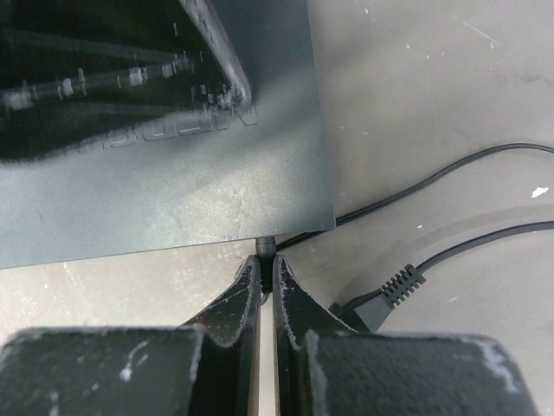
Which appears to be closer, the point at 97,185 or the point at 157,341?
the point at 157,341

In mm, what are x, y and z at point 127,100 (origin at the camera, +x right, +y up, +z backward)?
(-40, 30, -90)

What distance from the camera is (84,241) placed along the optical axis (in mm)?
135

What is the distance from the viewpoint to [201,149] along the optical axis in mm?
130

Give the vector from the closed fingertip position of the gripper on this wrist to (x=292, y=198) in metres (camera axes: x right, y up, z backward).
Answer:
(0.009, 0.025, 0.020)

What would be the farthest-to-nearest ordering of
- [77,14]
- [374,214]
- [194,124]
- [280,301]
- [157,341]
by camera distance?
[374,214] → [194,124] → [280,301] → [77,14] → [157,341]

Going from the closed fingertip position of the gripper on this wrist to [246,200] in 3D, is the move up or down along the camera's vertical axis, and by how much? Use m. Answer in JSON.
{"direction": "up", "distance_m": 0.024}

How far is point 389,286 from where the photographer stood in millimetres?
136

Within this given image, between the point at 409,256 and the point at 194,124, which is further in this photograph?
the point at 409,256

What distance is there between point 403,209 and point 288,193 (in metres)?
0.056

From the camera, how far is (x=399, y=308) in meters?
0.155

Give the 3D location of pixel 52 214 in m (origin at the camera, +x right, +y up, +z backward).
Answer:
(-0.091, -0.001, -0.136)

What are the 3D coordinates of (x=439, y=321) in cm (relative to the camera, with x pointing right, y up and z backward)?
(7.5, -5.1, -15.4)

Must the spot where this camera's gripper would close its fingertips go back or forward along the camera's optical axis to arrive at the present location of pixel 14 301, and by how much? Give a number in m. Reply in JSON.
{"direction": "forward", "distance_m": 0.026}

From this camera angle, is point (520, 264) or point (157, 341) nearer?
point (157, 341)

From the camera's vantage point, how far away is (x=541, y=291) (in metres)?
0.148

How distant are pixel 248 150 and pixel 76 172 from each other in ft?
0.228

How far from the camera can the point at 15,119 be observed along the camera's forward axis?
0.260 ft

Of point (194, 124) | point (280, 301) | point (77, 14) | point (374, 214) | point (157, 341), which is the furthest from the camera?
point (374, 214)

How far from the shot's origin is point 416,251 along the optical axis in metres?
0.151

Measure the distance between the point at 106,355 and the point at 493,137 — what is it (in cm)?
16.1

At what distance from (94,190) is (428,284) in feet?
0.486

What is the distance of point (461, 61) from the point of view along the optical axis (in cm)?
14.0

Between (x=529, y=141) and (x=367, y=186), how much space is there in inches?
2.74

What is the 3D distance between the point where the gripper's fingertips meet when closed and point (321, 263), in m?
0.026

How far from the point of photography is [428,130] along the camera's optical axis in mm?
145
